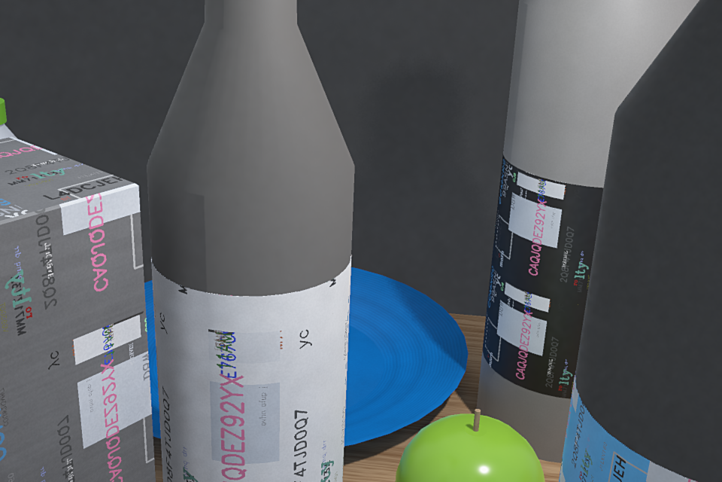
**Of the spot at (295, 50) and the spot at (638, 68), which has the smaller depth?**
spot at (295, 50)

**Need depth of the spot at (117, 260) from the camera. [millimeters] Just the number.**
286

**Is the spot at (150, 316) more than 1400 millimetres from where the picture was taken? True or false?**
false

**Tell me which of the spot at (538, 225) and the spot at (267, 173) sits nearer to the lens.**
spot at (267, 173)

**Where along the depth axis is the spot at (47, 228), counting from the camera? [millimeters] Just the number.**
262

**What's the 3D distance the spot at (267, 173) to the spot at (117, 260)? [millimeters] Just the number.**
56

